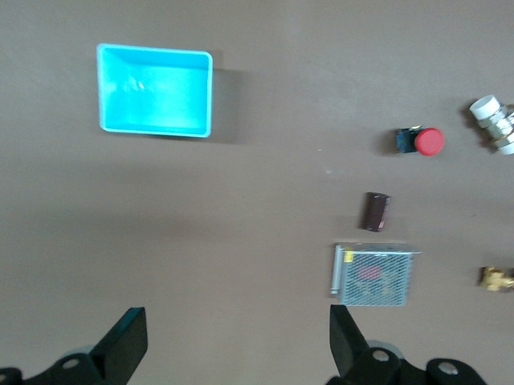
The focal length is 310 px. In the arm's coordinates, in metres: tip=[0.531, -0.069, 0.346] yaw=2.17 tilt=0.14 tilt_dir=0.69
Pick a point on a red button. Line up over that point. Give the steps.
Red button: at (429, 142)
Going straight down, the gripper lands at: (250, 185)
Offset right in the picture ≈ 0.252 m
Offset up in the picture ≈ 0.070 m
Picture right, in the arm's axes = (cos(yaw), sin(yaw)) = (cos(2.17), sin(2.17)) = (-0.564, 0.826)
Picture up, in the arm's axes = (-sin(yaw), cos(yaw)) = (-0.826, -0.564)
Move = offset right × picture right + offset up × picture up = 0.252 × (-0.564, 0.826) + 0.070 × (-0.826, -0.564) = (-0.200, 0.169) m
New position = tip + move = (0.531, -0.069) + (-0.200, 0.169) = (0.331, 0.100) m
Distance to move = √((-0.200)² + 0.169²) = 0.262 m
Lined up before the move (within 0.02 m)? 0.262 ≥ 0.02, so no
